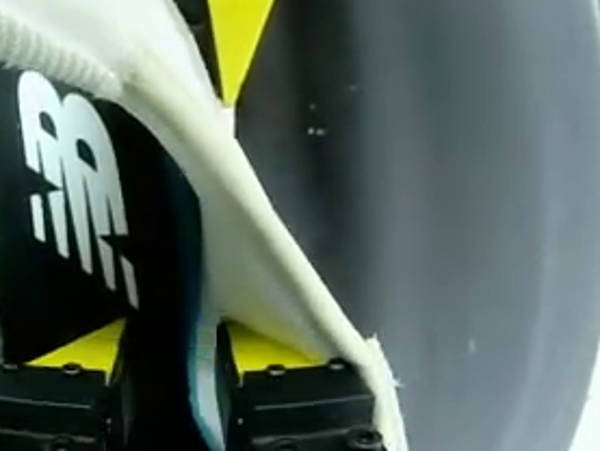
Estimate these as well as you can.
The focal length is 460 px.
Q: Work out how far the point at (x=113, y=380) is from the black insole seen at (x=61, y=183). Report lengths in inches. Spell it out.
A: Two inches.
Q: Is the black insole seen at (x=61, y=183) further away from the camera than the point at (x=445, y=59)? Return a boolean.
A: False
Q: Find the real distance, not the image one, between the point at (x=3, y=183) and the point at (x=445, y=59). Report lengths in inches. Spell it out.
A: Six inches.
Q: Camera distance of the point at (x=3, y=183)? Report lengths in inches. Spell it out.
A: Four inches.
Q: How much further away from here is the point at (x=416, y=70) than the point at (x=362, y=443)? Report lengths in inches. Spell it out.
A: Three inches.
